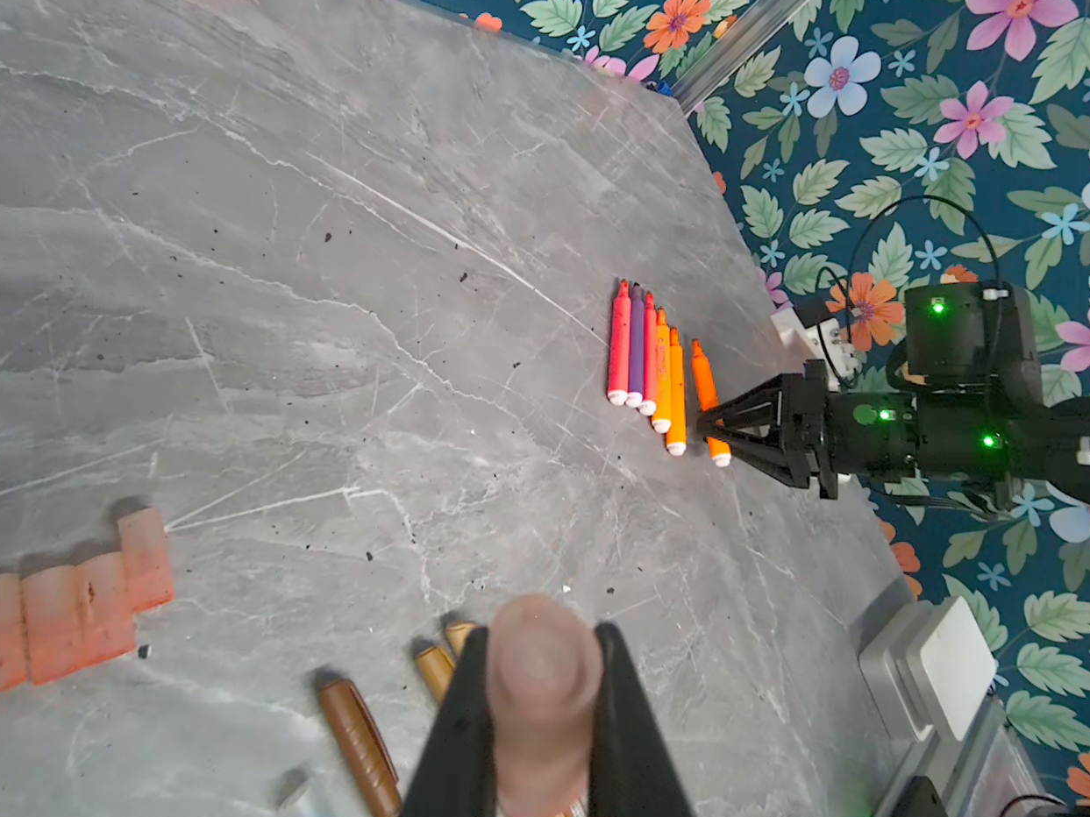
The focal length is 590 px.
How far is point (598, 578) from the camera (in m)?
0.390
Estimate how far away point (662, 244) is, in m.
0.630
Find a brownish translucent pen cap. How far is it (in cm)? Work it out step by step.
Position in the image: (545, 652)
Opposite edges: (489, 709), (593, 713)
Span in the image = sqrt((593 - 489)^2 + (713 - 709)^2) = 104 px
Physical span ≈ 1.3 cm
Distance = focal length * physical span / span in the image = 590 * 1.3 / 104 = 7.4 cm
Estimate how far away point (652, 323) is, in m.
0.529
